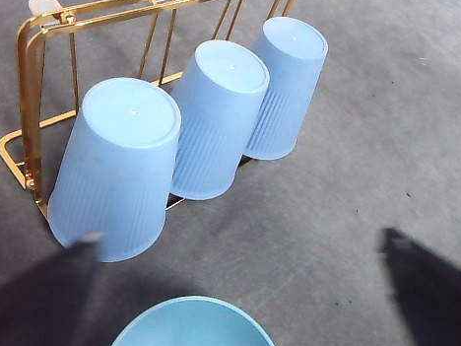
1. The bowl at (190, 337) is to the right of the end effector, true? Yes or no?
No.
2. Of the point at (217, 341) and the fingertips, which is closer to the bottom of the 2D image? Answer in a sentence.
The point at (217, 341) is nearer the bottom of the 2D image than the fingertips.
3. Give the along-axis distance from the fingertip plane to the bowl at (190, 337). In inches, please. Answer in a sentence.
The gripper's remaining advance to be level with the bowl at (190, 337) is 5.6in.
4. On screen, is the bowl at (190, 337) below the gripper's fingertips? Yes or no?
Yes.
